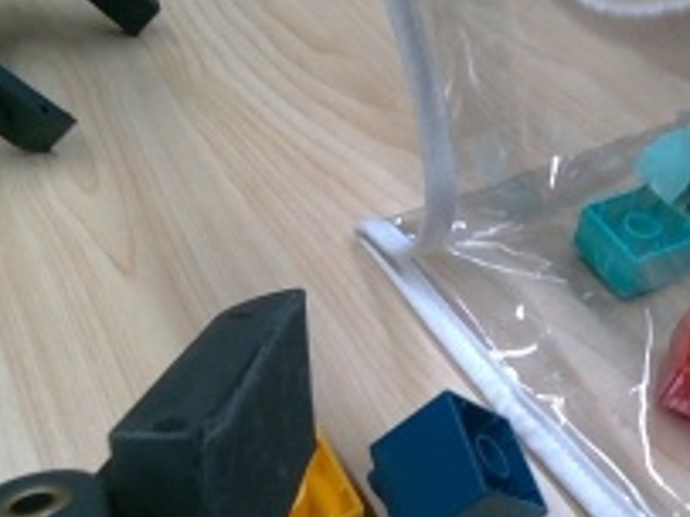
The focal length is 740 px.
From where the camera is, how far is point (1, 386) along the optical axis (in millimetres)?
236

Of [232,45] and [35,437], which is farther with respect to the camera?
[232,45]

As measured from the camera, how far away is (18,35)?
0.378m

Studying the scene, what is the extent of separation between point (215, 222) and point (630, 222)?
151 millimetres

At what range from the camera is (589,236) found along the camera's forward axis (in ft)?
0.832

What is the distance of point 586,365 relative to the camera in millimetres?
232

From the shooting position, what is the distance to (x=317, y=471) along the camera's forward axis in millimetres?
194

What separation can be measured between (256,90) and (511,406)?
0.648 feet

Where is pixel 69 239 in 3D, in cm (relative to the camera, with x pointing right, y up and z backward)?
(-9.4, 0.6, -28.0)

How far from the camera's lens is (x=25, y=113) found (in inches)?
11.59

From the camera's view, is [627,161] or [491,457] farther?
[627,161]

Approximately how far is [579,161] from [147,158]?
0.176 metres

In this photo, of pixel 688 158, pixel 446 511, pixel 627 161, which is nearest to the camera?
pixel 446 511

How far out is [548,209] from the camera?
285 millimetres

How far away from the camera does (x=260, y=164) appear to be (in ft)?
1.013

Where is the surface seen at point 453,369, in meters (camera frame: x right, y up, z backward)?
(0.035, -0.035, -0.234)

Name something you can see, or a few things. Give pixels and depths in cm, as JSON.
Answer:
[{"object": "dark blue brick", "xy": [453, 474], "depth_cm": 17.8}]

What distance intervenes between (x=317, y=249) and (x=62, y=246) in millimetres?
87
